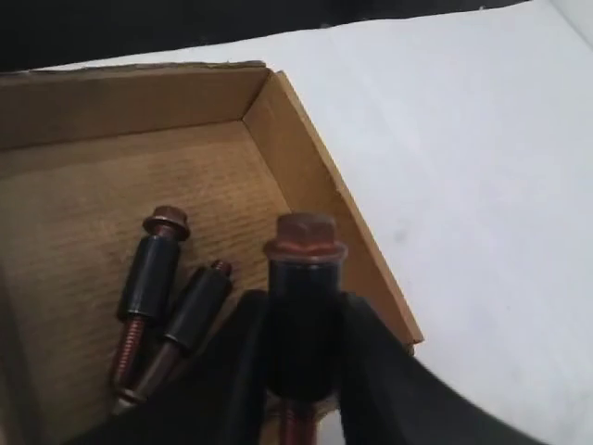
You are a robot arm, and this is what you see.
The spot at (308, 88): more than 700 mm from the lens or not? no
Distance, the spot at (283, 364) to the cardboard box @ (84, 195) in millimetres? Leave out the unit. 145
I need to know which of the cardboard box @ (84, 195) and the spot at (483, 415) is farther from the camera. cardboard box @ (84, 195)
